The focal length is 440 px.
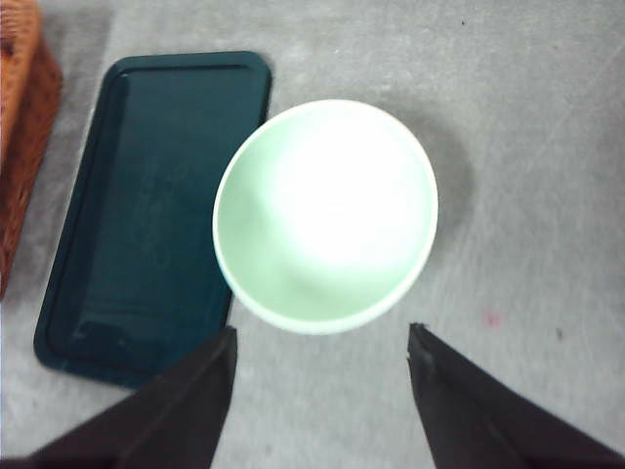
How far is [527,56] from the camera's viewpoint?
29.7 cm

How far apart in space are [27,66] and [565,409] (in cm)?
45.3

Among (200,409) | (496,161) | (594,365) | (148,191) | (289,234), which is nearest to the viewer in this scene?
(200,409)

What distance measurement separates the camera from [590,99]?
27.9 cm

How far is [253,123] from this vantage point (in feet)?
1.122

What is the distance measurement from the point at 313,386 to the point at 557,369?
0.146 meters

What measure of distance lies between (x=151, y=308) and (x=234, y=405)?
0.097 metres

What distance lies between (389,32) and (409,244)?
6.72 inches

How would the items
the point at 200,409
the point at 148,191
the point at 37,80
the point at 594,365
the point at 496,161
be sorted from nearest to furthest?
1. the point at 200,409
2. the point at 594,365
3. the point at 496,161
4. the point at 148,191
5. the point at 37,80

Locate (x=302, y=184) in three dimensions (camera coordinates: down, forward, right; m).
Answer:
(-0.036, 0.327, -0.014)

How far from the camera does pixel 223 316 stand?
31.6 cm

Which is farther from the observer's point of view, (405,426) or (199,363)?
(405,426)

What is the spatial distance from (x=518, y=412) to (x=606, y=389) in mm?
212

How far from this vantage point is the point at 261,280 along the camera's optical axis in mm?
283

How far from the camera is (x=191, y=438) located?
90mm

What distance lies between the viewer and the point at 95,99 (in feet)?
1.324

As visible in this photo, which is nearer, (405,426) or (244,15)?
(405,426)

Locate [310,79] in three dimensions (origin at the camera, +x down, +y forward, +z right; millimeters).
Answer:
(-119, 344, -8)

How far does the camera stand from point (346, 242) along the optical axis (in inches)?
12.14

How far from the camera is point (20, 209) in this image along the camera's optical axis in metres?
0.387

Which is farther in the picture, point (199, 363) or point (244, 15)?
point (244, 15)

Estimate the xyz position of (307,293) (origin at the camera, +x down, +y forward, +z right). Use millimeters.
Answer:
(41, 302, -9)

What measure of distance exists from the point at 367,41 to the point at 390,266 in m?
0.175
